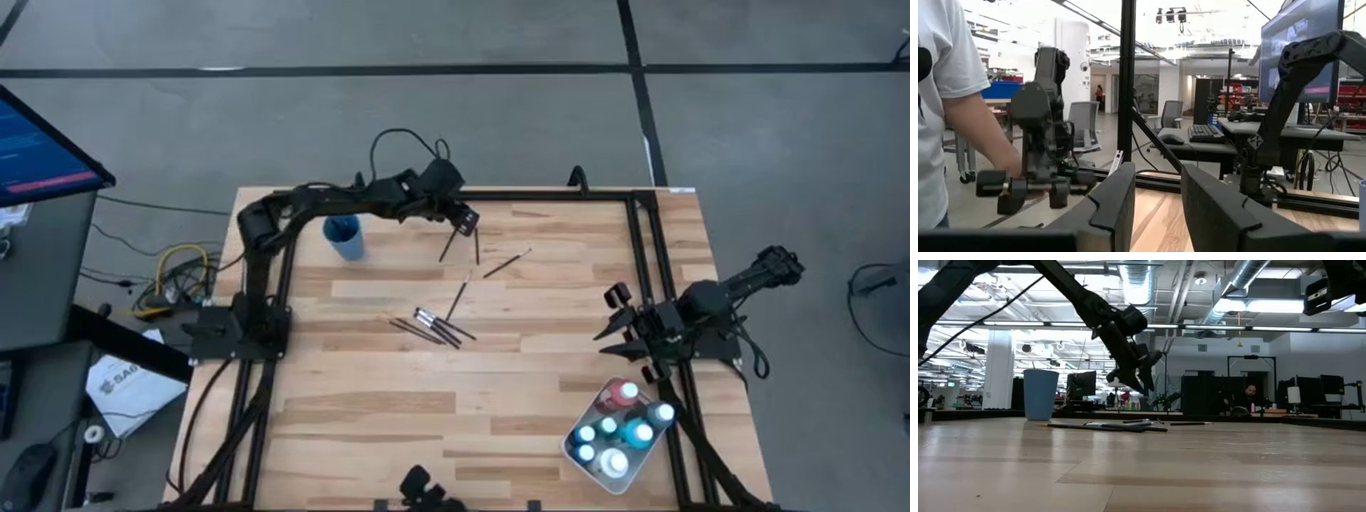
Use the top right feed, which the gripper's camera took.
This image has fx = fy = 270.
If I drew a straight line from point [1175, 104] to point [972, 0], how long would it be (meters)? 3.61
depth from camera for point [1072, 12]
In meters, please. 4.34
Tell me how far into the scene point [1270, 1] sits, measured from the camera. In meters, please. 4.39
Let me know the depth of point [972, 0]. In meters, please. 4.08
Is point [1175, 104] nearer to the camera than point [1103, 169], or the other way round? point [1103, 169]
